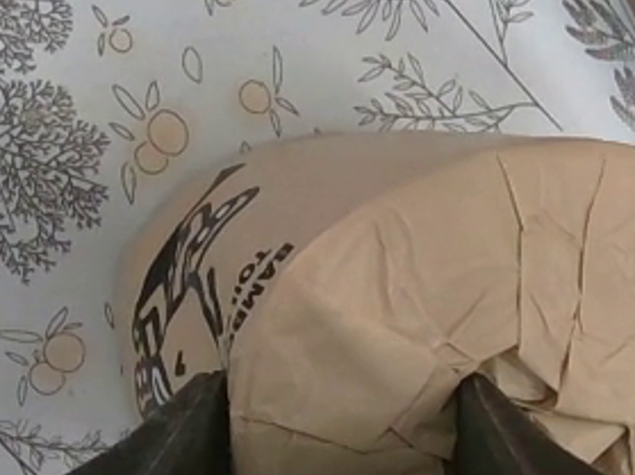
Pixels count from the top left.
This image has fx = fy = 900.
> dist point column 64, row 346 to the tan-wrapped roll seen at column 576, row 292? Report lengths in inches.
Approximately 5.2 inches
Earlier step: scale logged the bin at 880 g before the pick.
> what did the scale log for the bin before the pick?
880 g
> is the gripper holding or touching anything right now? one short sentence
The dark fingers at the bottom look to be touching the brown paper-wrapped item.
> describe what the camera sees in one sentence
A brown paper-wrapped roll with black printing lies on a pale surface patterned with plants and orange fruit, with dark gripper fingers at the bottom edge.
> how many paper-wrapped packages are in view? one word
One
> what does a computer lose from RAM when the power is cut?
Everything stored in it
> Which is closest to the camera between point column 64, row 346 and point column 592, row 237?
Point column 592, row 237
